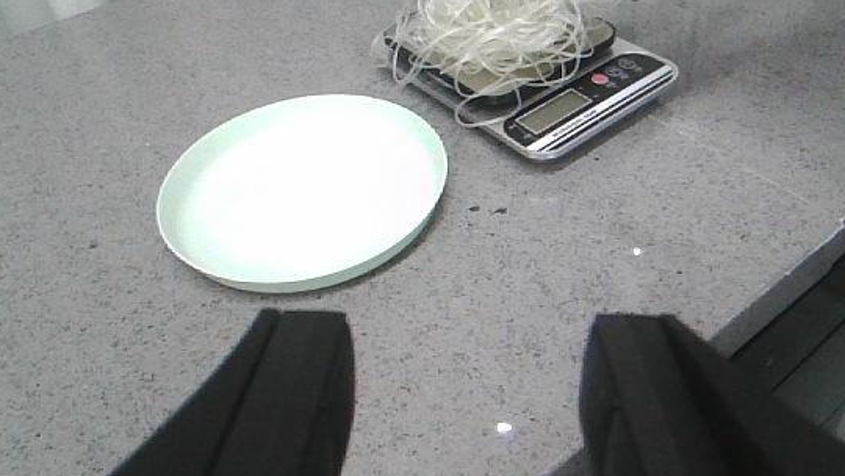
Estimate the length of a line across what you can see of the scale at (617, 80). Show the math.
Actual span: about 15.8 cm
Edge pixels: (466, 118), (675, 67)
Span in pixels = sqrt((675 - 466)^2 + (118 - 67)^2) = 215 px
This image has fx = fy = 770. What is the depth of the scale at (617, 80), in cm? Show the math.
Depth = focal length * actual span / span in pixels = 770 * 15.8 / 215 = 56.6 cm
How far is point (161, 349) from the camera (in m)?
0.42
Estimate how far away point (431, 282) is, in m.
0.44
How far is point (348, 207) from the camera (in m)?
0.49
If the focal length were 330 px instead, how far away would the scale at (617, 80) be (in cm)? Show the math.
Depth = focal length * actual span / span in pixels = 330 * 15.8 / 215 = 24.3 cm
